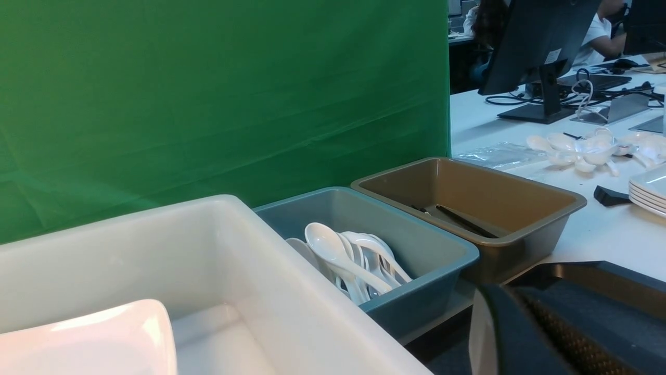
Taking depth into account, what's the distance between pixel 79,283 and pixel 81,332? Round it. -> About 6 cm.
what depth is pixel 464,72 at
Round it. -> About 509 cm.
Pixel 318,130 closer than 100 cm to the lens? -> Yep.
